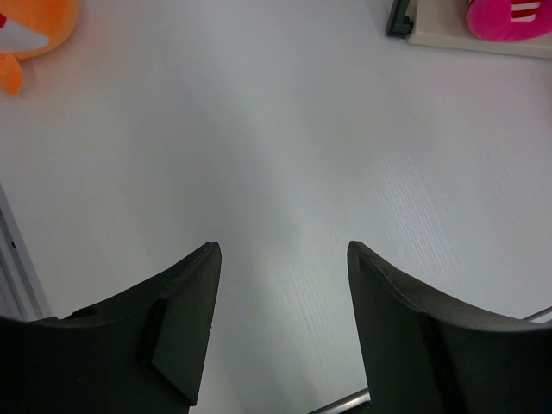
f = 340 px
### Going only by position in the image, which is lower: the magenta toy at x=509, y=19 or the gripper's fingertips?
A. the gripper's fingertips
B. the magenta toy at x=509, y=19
A

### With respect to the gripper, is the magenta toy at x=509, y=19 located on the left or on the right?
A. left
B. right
B

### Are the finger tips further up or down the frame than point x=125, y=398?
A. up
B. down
A

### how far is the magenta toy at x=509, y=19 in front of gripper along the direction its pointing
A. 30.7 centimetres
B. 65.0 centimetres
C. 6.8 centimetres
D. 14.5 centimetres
A

